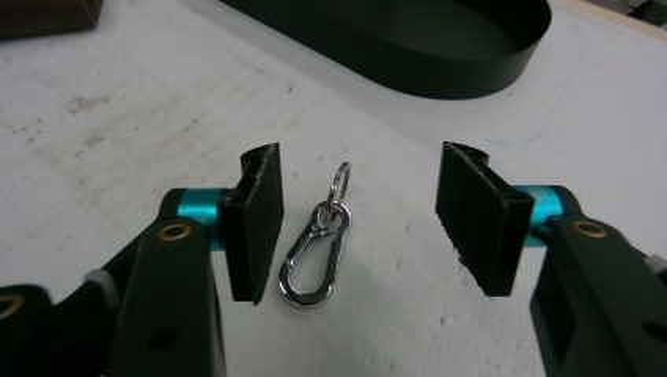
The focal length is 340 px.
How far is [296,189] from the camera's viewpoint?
0.17 metres

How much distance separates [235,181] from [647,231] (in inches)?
7.99

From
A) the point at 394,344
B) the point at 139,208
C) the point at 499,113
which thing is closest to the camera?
the point at 394,344

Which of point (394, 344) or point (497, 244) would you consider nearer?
point (497, 244)

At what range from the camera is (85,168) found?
0.17 meters

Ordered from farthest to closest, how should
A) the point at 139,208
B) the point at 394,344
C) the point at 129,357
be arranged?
the point at 139,208 > the point at 394,344 > the point at 129,357

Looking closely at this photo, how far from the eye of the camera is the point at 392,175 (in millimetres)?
175

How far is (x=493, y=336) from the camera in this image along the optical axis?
133 millimetres

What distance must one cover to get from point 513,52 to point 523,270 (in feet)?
0.57

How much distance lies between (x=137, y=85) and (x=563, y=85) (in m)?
0.27

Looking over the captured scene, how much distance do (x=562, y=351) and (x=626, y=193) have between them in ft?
0.53

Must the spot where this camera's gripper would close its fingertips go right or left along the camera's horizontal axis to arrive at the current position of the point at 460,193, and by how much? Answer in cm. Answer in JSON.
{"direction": "right", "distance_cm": 2.8}

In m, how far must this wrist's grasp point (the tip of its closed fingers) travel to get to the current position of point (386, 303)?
0.05

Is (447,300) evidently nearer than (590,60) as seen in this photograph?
Yes

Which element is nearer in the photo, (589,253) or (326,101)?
(589,253)

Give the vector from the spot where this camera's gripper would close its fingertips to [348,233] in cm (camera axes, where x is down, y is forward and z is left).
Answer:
(1.4, 4.3, 0.2)

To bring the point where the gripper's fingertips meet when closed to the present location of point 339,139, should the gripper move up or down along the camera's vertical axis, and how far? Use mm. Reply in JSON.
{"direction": "up", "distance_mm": 33}

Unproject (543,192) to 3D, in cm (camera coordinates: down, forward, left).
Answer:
(0.1, 8.5, -5.2)

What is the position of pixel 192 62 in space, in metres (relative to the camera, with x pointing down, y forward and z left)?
(-0.080, 0.217, 0.089)

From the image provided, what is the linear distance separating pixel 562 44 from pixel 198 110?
0.27m

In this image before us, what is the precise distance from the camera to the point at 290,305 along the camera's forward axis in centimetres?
13.5

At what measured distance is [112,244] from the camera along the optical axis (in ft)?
0.47

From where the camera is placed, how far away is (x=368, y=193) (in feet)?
0.55

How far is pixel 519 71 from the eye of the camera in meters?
0.22

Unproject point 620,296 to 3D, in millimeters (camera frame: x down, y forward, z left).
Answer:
(18, 56, -47)

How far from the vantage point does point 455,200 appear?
103 mm
